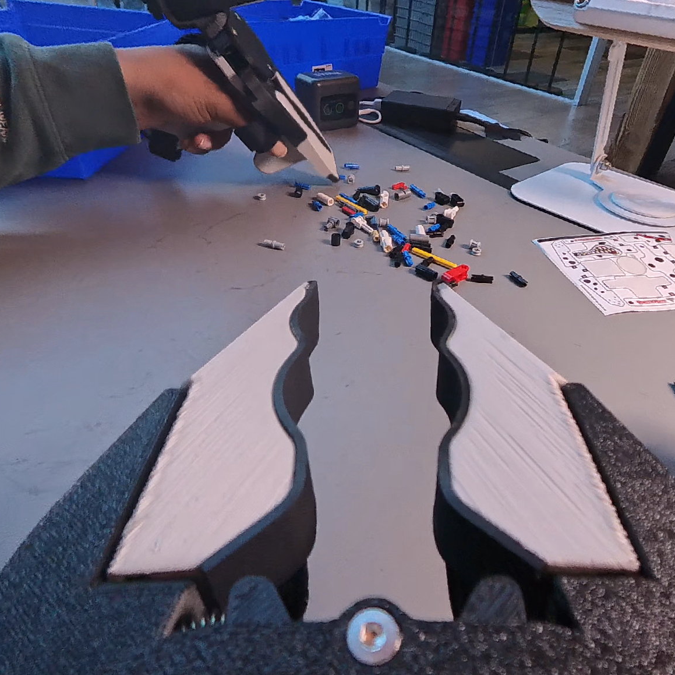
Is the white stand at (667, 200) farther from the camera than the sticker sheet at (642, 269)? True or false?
true
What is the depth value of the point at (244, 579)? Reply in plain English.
I'd estimate 0.067 m.
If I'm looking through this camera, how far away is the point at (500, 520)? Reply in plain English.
Roughly 0.067 m from the viewpoint.
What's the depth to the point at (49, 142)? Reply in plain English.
Looks like 0.347 m.
